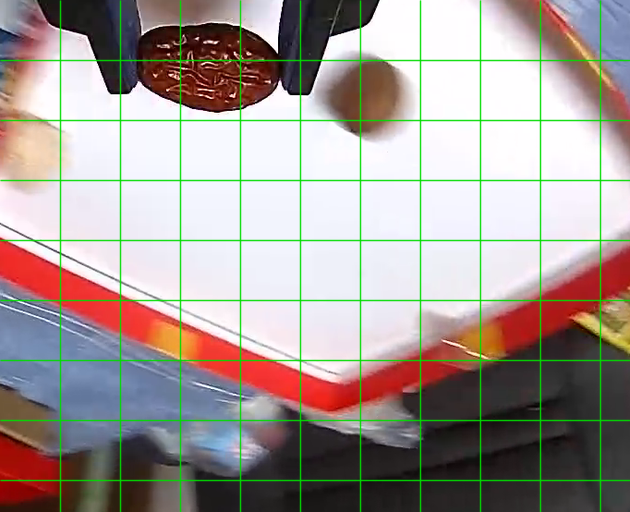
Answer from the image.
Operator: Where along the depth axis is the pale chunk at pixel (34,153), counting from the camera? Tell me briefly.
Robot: Maybe 20.7 centimeters.
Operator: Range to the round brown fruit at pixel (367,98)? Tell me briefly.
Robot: 18.0 centimeters or so.
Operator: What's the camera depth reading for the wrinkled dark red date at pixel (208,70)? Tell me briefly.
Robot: 11.4 centimeters or so.
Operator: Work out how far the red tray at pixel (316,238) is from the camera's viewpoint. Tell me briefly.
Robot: 26.9 centimeters from the camera.
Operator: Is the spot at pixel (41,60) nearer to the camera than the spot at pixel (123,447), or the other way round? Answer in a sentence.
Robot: The spot at pixel (41,60) is closer.
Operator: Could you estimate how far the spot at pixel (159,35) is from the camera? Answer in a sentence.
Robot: I'd estimate 10.9 centimeters.
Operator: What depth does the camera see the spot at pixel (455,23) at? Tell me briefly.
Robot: Somewhere near 17.7 centimeters.
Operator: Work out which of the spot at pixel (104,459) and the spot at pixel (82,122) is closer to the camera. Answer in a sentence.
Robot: It's the spot at pixel (82,122).
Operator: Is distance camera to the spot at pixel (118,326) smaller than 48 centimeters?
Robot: Yes.
